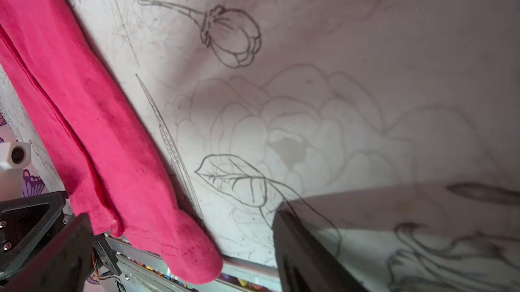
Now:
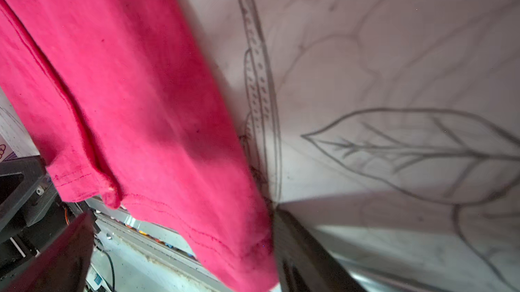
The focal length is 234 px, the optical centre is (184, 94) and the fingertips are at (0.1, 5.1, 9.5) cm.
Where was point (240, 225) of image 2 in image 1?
[179, 232]
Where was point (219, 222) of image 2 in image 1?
[172, 233]
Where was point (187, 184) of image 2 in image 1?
[153, 209]
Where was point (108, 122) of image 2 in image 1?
[109, 170]
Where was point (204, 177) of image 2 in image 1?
[159, 202]
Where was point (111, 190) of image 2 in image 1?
[114, 222]
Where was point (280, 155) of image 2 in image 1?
[192, 185]
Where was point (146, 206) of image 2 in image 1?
[139, 236]
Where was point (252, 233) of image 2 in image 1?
[187, 239]
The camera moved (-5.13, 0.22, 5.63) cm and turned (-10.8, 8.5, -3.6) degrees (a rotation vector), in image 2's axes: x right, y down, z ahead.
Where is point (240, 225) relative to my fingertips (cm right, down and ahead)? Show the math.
Same point in image 1: (179, 232)
Lens distortion: small
Without the rotation = (179, 232) rotated by (10.8, -8.5, 3.6) degrees = (139, 178)
Parallax in x = 139 − 240 = -101 px
Pixels from centre = 139 − 184 = -45 px
Depth = (focal length × move right − pixels from centre × move ahead) ÷ parallax = (234 × (-5.13) − (-45) × 5.63) ÷ (-101) = (-1200.42 − (-253.35)) ÷ (-101) = -947.07 ÷ (-101) = 9.4 cm
Right of the camera ≈ 2.2 cm
Down from the camera ≈ 4.9 cm
Offset = (right, down, depth) − fingertips = (2.2, 4.9, 9.4) − (0.1, 5.1, 9.5) = (2.1, -0.2, -0.1) cm
Between the fingers? maybe
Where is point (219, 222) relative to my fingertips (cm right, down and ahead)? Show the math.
Same point in image 1: (172, 233)
Lens distortion: small
Without the rotation = (172, 233) rotated by (10.8, -8.5, 3.6) degrees = (132, 179)
Parallax in x = 132 − 219 = -87 px
Pixels from centre = 132 − 184 = -52 px
Depth = (focal length × move right − pixels from centre × move ahead) ÷ parallax = (234 × (-5.13) − (-52) × 5.63) ÷ (-87) = (-1200.42 − (-292.76)) ÷ (-87) = -907.66 ÷ (-87) = 10.4 cm
Right of the camera ≈ 1.6 cm
Down from the camera ≈ 5.3 cm
Offset = (right, down, depth) − fingertips = (1.6, 5.3, 10.4) − (0.1, 5.1, 9.5) = (1.5, 0.2, 0.9) cm
Between the fingers? maybe
